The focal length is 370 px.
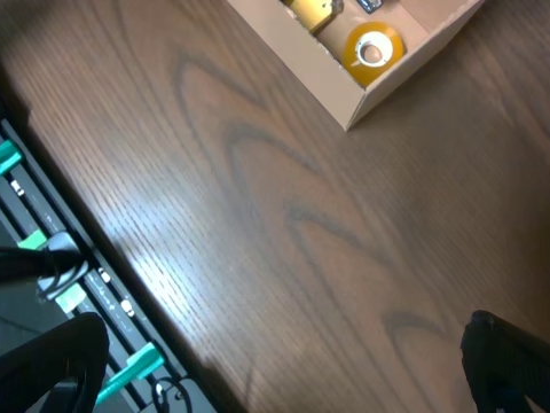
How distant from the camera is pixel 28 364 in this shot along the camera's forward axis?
7.0 centimetres

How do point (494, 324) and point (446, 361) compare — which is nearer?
point (494, 324)

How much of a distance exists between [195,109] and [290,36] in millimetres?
127

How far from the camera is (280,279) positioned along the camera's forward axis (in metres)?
0.356

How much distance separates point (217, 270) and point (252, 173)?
3.90 inches

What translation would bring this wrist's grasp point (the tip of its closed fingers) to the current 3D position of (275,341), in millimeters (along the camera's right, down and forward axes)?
(0, 93, 257)

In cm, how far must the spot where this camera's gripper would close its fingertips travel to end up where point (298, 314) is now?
26.8

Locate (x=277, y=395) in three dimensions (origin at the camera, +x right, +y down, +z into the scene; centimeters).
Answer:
(0.3, 17.7, 34.8)

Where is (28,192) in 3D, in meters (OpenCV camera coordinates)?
(-0.233, -0.013, 0.352)

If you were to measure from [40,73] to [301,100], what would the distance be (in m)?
0.269

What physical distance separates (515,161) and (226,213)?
28.6cm

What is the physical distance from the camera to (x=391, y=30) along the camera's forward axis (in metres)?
0.351

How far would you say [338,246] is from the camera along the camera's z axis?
357 millimetres

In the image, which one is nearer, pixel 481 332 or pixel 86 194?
pixel 481 332

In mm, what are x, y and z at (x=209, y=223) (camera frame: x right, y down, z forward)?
(-64, 16, 363)

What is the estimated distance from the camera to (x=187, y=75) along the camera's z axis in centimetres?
37.5

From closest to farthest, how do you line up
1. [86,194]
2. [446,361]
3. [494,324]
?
[494,324] < [446,361] < [86,194]

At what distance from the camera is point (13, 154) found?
13.81 inches

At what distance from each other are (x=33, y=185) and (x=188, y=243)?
0.155 meters

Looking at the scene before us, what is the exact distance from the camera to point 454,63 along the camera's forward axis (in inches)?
14.41

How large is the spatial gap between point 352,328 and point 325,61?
0.780 feet

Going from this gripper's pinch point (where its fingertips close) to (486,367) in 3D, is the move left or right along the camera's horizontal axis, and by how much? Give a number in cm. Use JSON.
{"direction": "right", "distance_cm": 4.7}

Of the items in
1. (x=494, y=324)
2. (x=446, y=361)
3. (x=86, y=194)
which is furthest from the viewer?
(x=86, y=194)

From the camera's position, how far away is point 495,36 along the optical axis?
14.43 inches

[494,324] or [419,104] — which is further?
[419,104]

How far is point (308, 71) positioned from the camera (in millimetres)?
327

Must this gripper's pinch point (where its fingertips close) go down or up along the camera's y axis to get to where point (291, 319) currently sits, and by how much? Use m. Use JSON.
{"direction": "down", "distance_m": 0.073}
